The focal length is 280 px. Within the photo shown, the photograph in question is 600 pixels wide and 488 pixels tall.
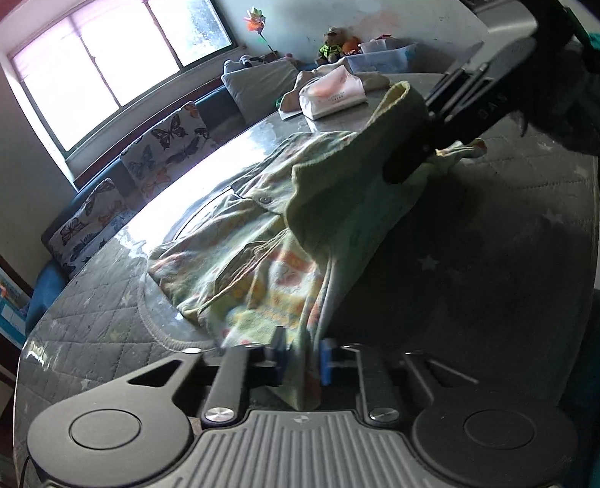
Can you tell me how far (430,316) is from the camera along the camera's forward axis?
0.166m

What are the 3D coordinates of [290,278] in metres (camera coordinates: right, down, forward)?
(-0.007, 0.027, 0.214)

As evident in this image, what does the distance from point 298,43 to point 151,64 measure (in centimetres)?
142.7

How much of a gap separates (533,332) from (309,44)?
2.531 metres

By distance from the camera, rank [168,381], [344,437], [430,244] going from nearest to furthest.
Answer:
1. [344,437]
2. [168,381]
3. [430,244]

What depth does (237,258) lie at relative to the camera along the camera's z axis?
0.279m

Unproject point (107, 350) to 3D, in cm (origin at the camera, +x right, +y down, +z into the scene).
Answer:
(-23.4, 12.3, 26.5)

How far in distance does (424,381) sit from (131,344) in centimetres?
29.9

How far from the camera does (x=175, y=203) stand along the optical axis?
48.4 cm

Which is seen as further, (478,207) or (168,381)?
(478,207)

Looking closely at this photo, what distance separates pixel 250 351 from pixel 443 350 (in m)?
0.119

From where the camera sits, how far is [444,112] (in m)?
0.145

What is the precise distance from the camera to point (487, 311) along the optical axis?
5.91 inches

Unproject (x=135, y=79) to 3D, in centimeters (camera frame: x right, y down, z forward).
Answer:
(-156.4, -161.5, 203.0)

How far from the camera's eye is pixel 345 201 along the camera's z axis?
0.165m

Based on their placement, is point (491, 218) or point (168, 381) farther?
point (491, 218)

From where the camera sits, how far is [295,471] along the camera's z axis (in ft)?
0.129

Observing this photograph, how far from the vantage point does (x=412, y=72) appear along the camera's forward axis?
1.399 m

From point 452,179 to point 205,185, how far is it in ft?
1.312

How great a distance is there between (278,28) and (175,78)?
3.446 ft

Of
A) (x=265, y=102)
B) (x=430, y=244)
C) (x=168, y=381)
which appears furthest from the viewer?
(x=265, y=102)

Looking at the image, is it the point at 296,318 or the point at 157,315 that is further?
the point at 157,315

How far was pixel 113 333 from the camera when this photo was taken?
283mm
